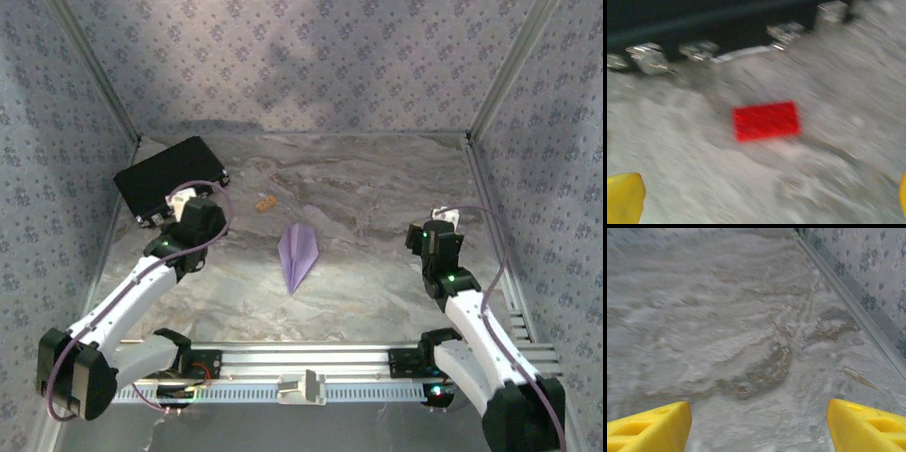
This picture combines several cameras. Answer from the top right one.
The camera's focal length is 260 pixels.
How far is the small red block at (765, 120) from the end effector fingertips? Tell me briefly.
approx 15.5 cm

